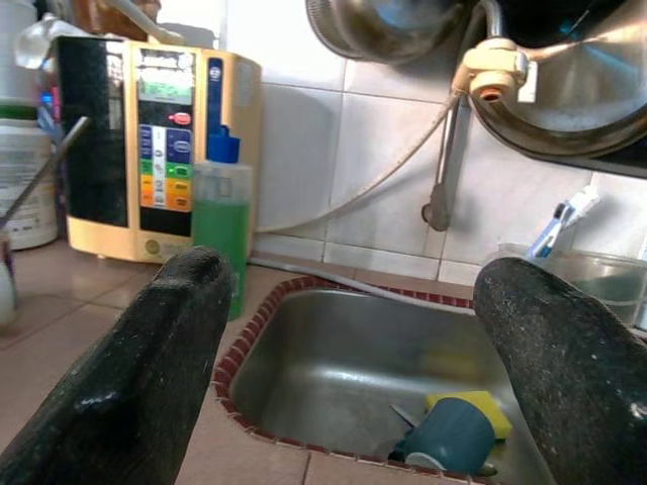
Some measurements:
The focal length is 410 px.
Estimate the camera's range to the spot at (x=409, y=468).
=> Roughly 0.286 meters
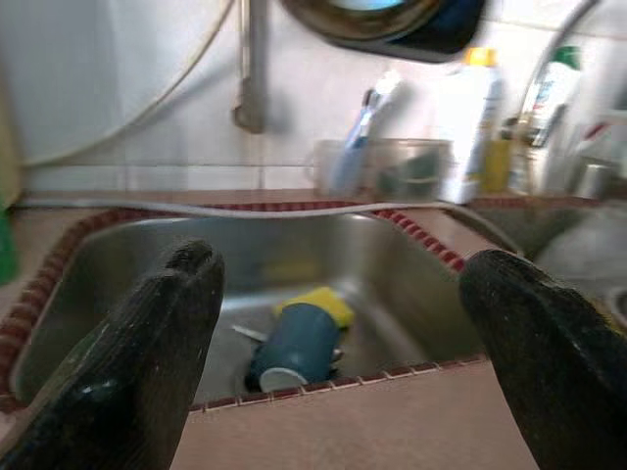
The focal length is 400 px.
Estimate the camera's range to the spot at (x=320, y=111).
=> Roughly 0.599 meters
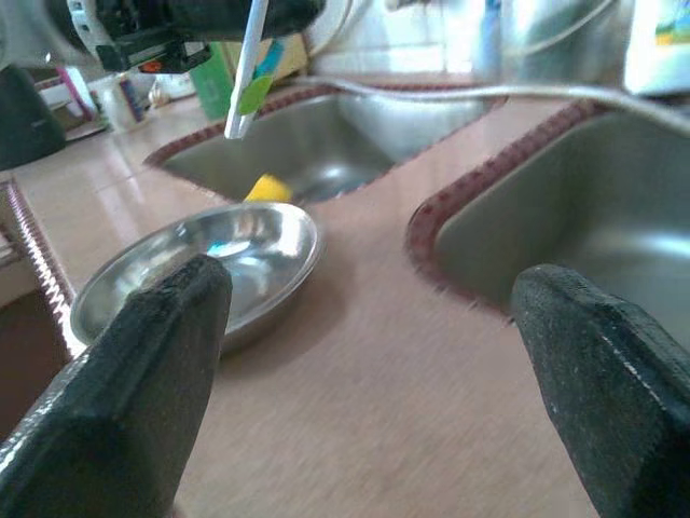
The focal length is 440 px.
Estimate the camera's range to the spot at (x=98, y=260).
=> Roughly 0.374 meters
